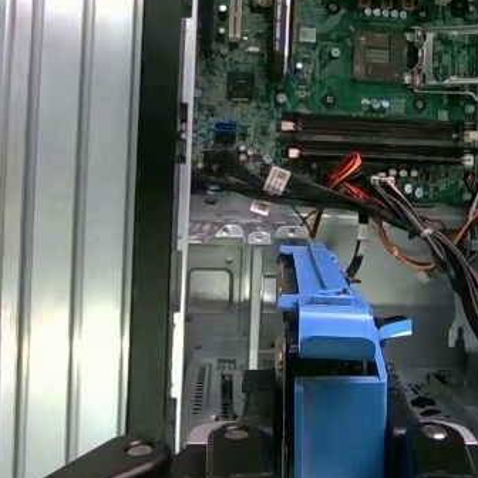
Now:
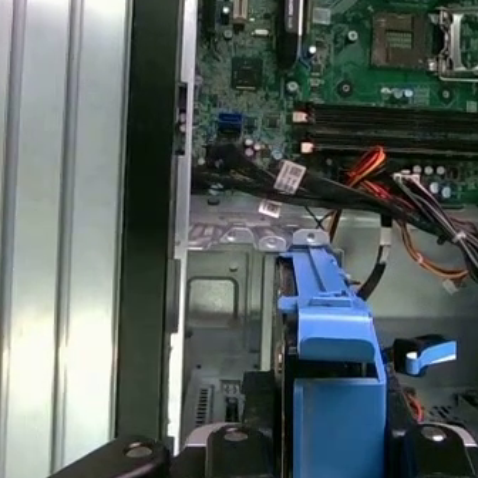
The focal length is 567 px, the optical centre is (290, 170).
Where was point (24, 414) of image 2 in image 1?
[42, 396]
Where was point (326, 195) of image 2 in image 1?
[310, 196]
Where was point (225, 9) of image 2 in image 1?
[221, 29]
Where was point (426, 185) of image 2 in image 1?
[400, 186]
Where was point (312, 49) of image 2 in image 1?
[299, 64]
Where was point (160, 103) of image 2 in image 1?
[165, 120]
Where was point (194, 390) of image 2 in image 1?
[193, 369]
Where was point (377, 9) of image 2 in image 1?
[358, 28]
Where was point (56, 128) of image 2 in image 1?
[70, 135]
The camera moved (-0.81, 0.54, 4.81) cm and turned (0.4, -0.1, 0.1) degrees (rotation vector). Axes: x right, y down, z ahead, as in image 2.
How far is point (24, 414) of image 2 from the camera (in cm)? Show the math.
In image 1: (42, 396)
Lens distortion: small
Without the rotation = (42, 396) rotated by (-0.4, 0.1, -0.1) degrees = (43, 401)
Parallax in x = 43 - 24 = 19 px
Pixels from centre = 43 - 290 = -247 px
Depth = (focal length * move right - pixels from centre * move ahead) / parallax = (567 * (-0.81) - (-247) * 4.81) / 19 = (-459.27 - (-1188.07)) / 19 = 728.8 / 19 = 38.4 cm
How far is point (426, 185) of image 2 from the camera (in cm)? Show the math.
In image 1: (400, 186)
Lens distortion: small
Without the rotation = (400, 186) rotated by (-0.4, 0.1, -0.1) degrees = (401, 190)
Parallax in x = 401 - 426 = -25 px
Pixels from centre = 401 - 290 = 111 px
Depth = (focal length * move right - pixels from centre * move ahead) / parallax = (567 * (-0.81) - 111 * 4.81) / (-25) = (-459.27 - 533.91) / (-25) = -993.18 / (-25) = 39.7 cm
